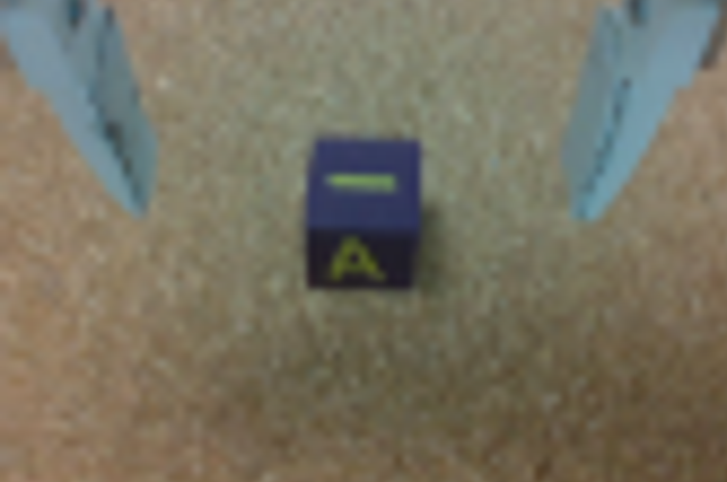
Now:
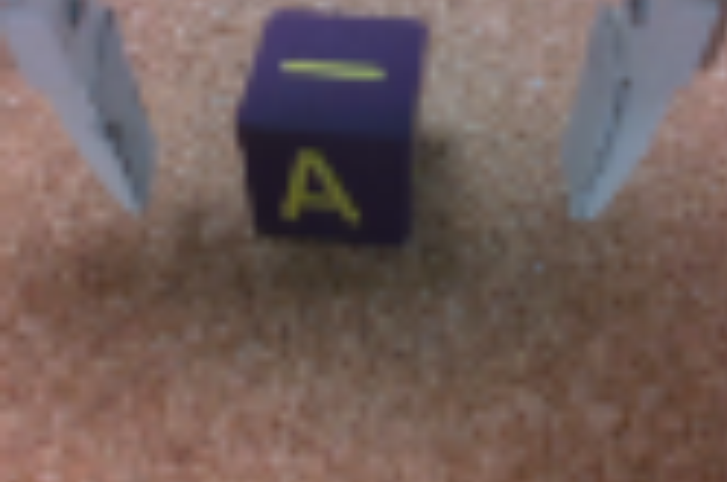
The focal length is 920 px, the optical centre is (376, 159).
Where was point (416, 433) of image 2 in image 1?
[432, 419]
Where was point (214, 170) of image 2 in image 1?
[271, 239]
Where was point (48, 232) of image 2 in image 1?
[161, 293]
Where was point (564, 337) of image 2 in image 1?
[522, 348]
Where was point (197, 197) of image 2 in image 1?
[262, 260]
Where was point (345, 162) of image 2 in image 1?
[375, 244]
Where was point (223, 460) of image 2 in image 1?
[310, 445]
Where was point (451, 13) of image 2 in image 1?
[425, 101]
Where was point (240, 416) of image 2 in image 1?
[317, 415]
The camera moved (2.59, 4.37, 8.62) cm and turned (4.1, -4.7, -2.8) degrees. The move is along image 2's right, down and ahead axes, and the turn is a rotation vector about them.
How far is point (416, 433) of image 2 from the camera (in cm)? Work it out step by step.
Same point in image 1: (432, 419)
Lens distortion: small
Corrected for the turn = (432, 419) rotated by (-4.1, 4.7, 2.8) degrees = (496, 499)
Parallax in x = 496 - 416 = 80 px
Pixels from centre = 496 - 376 = 120 px
Depth = (focal length * move right - pixels from centre * move ahead) / parallax = (920 * 2.59 - 120 * 8.62) / 80 = (2382.8 - 1034.4) / 80 = 1348.4 / 80 = 16.9 cm
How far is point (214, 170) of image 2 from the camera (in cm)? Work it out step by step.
Same point in image 1: (271, 239)
Lens distortion: small
Corrected for the turn = (271, 239) rotated by (-4.1, 4.7, 2.8) degrees = (341, 302)
Parallax in y = 302 - 170 = 132 px
Pixels from centre = 302 - 159 = 143 px
Depth = (focal length * move down - pixels from centre * move ahead) / parallax = (920 * 4.37 - 143 * 8.62) / 132 = (4020.4 - 1232.66) / 132 = 2787.74 / 132 = 21.1 cm
